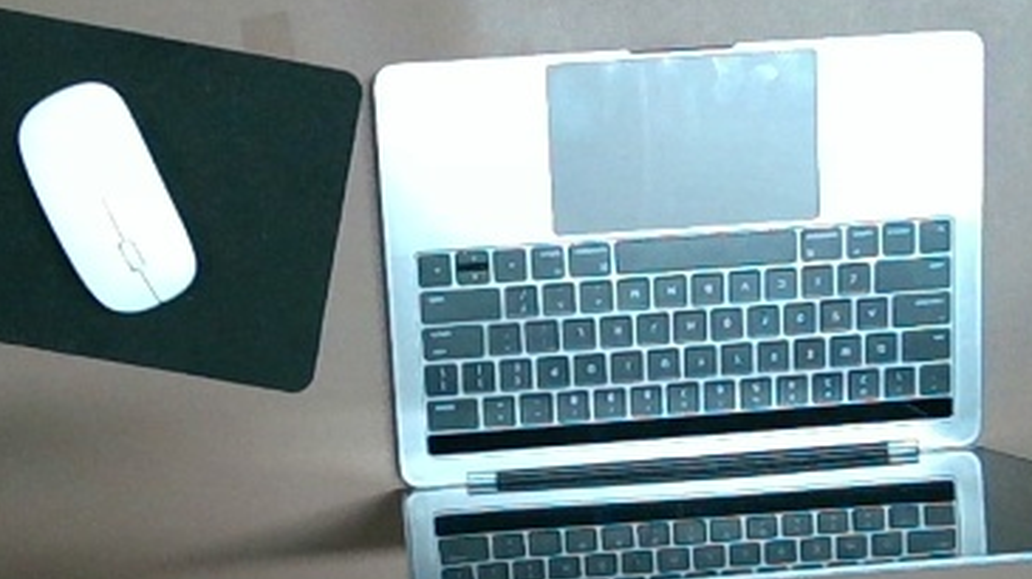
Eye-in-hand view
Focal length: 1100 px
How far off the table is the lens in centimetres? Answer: 55.2 cm
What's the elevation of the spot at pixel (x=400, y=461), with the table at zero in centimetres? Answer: 0.0 cm
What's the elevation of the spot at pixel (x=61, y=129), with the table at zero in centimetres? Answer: 1.8 cm
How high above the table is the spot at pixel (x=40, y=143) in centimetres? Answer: 1.9 cm
